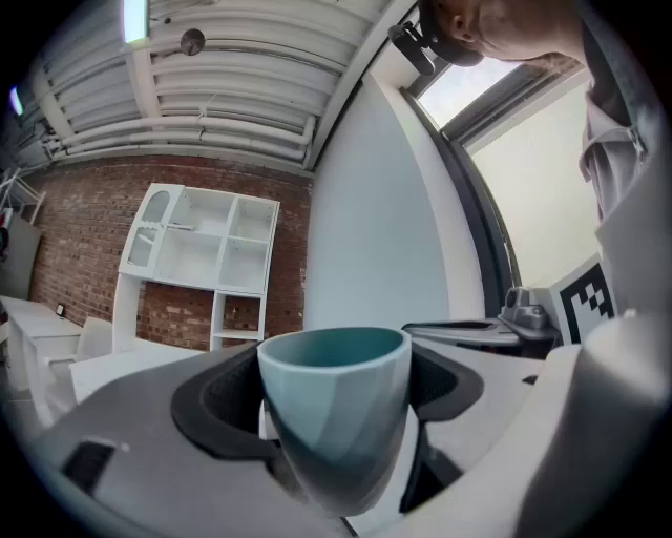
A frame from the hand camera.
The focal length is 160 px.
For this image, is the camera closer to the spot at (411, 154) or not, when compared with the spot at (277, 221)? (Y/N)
Y.
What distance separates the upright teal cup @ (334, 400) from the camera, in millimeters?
Approximately 47 mm.
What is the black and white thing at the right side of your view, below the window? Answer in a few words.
A printed square marker
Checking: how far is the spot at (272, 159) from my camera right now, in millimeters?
Approximately 1277 mm.
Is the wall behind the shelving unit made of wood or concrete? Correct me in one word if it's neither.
Brick
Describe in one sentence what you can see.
A light teal cup is held between the gripper's dark-padded jaws in a room with a white shelving unit against a brick wall, white tables, exposed ceiling pipes, and a person in a cap at the upper right.
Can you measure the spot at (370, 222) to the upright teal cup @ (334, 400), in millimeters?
Approximately 563 mm.
